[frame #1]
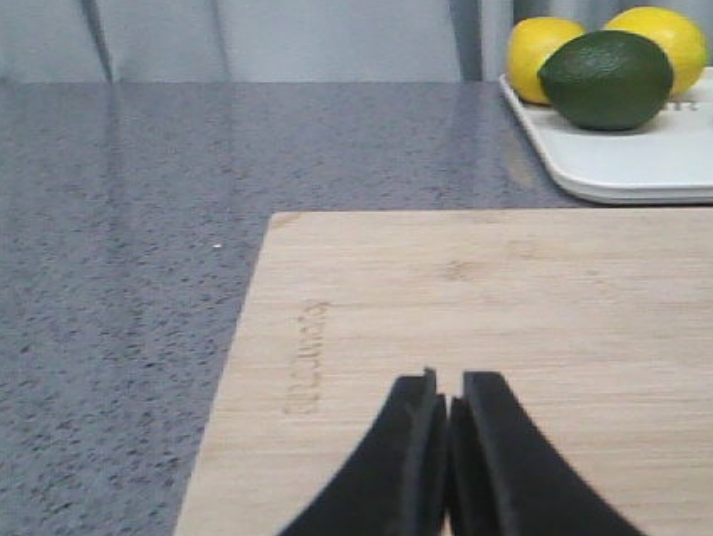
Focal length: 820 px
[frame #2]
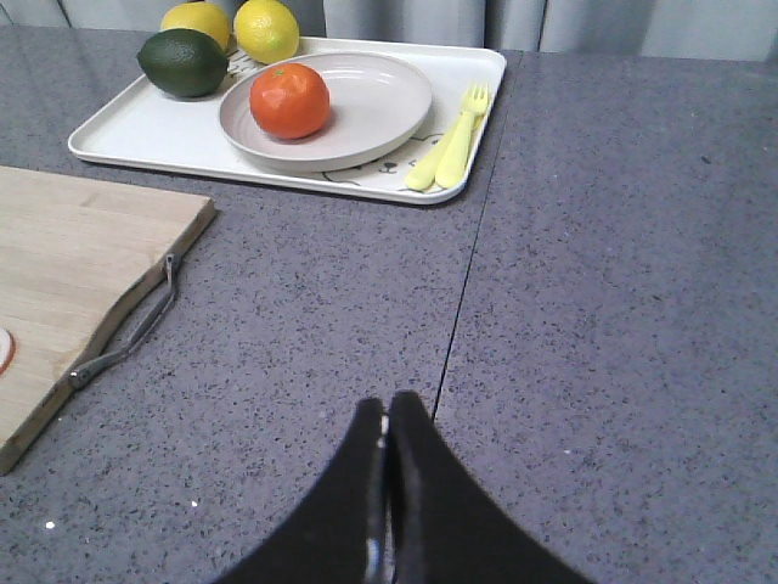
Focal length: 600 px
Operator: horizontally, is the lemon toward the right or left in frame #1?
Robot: right
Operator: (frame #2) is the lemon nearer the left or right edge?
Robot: left
